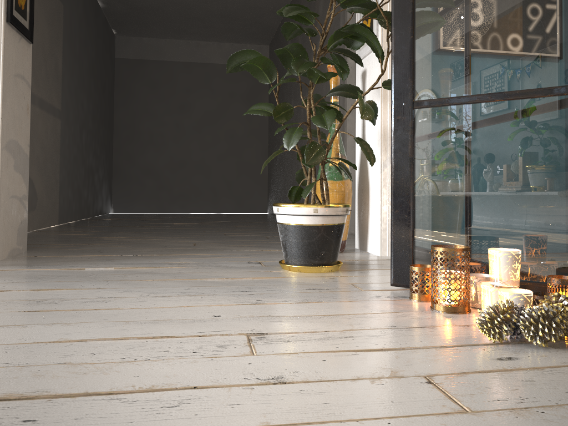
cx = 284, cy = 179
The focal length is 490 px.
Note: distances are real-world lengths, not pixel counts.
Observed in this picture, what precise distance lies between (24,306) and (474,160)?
147 centimetres

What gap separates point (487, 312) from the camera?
115 centimetres

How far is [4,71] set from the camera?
2418 mm

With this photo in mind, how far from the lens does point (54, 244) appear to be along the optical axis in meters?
3.14

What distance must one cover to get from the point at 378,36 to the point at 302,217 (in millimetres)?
1268

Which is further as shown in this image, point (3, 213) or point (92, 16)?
point (92, 16)

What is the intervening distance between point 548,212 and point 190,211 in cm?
739

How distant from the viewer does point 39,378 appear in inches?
34.5

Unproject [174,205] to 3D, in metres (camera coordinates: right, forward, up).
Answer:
(-1.88, 8.41, -0.45)

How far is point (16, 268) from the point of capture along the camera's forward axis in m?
2.13

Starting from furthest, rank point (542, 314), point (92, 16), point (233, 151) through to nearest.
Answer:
point (233, 151) → point (92, 16) → point (542, 314)

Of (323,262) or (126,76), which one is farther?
(126,76)

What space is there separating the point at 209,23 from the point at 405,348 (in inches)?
288

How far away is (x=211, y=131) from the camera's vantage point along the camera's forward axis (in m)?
8.56

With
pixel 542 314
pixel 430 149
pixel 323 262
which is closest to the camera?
pixel 542 314

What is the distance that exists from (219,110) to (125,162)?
1.85 metres

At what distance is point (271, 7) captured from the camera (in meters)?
6.99

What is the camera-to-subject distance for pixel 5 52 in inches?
95.9

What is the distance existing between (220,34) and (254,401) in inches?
313

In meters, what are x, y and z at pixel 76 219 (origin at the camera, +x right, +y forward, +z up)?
(-2.44, 5.77, -0.48)

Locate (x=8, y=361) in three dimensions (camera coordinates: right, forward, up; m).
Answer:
(-0.55, 0.98, -0.36)

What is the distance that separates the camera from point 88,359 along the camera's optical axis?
987 mm
